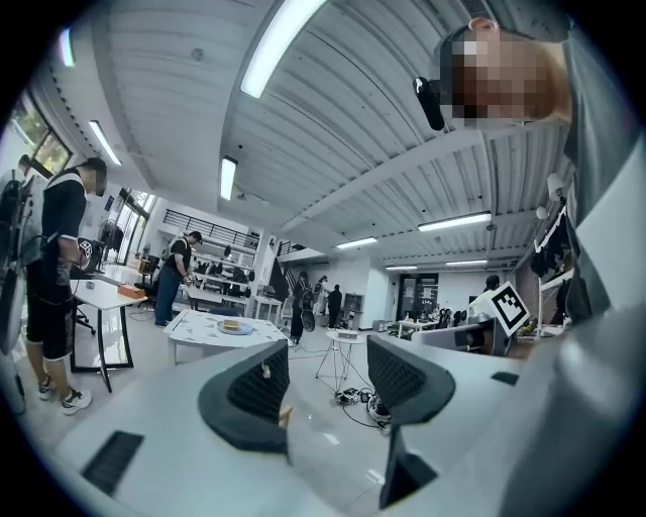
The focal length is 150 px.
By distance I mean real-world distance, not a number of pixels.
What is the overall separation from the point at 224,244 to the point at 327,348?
3295 millimetres

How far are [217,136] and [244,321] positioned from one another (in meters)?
2.089

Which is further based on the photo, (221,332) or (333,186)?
(333,186)

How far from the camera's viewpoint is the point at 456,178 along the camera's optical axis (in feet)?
5.103

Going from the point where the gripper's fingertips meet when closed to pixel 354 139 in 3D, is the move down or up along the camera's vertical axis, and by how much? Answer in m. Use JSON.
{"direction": "up", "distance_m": 1.493}

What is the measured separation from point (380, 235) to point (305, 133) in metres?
3.019

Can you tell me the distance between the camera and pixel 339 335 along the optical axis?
5.538 ft

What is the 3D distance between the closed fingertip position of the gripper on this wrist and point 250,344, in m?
0.897

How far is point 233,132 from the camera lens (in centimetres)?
144.2

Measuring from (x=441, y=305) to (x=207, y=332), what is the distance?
20.369 feet

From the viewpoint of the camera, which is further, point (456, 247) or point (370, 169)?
point (456, 247)

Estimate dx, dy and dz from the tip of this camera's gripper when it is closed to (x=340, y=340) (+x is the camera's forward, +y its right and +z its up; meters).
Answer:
(1.480, 0.156, -0.818)

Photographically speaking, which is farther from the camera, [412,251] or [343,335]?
[412,251]

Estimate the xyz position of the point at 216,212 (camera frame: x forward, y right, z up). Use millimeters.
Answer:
(3421, -2889, 1330)

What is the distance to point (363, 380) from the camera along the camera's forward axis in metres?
1.799

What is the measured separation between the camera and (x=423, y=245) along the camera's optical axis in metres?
3.882

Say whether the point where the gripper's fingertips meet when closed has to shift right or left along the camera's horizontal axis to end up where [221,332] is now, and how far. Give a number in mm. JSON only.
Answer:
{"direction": "left", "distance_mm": 665}

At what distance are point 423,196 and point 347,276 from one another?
3.798m

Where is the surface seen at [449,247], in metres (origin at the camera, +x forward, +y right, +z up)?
(3.619, 3.500, 0.423)

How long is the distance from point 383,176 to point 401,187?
482mm

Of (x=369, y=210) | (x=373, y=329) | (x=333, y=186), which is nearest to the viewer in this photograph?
(x=333, y=186)

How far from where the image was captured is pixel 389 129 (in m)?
1.263

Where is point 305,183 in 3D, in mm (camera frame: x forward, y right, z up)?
(2400, -349, 1350)

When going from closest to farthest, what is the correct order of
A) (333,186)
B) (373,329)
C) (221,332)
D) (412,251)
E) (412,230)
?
(221,332)
(333,186)
(412,230)
(412,251)
(373,329)

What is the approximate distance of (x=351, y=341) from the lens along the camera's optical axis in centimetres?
160.0

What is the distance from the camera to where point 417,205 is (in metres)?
2.374

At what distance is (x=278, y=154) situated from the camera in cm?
184.3
